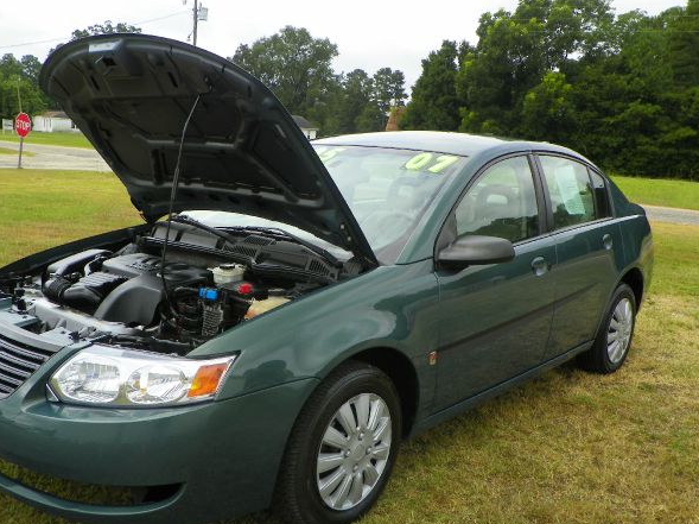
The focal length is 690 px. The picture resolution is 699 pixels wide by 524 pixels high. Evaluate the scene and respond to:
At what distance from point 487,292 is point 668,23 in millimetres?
66472

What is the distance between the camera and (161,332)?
9.04 ft

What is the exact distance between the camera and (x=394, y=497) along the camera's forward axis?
2.87 meters

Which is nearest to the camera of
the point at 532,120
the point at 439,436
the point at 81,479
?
the point at 81,479

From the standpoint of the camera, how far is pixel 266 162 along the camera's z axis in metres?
2.77

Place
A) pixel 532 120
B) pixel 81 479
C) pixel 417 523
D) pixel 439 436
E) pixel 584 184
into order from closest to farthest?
pixel 81 479
pixel 417 523
pixel 439 436
pixel 584 184
pixel 532 120

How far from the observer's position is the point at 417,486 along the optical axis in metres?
2.98

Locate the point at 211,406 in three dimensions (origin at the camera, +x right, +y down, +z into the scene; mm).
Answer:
(-430, 452, 2132)

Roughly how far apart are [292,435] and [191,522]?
43 centimetres

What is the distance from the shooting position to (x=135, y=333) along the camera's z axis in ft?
8.61

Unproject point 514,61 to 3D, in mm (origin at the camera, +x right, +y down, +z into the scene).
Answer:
(12421, -15108, 51872)

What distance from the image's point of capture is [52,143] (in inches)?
1918

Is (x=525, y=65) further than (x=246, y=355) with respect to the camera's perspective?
Yes

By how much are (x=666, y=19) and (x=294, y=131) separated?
234 ft

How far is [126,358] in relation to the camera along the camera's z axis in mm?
2227

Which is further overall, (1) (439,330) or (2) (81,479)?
(1) (439,330)

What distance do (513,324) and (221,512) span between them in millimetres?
1702

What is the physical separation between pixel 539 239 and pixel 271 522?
1.94m

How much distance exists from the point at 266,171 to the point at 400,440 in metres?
1.24

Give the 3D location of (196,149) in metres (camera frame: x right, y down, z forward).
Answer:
(-0.68, -0.50, 3.02)

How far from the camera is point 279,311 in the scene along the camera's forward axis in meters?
2.38

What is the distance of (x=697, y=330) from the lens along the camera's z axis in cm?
581

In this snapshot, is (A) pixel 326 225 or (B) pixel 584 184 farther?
(B) pixel 584 184
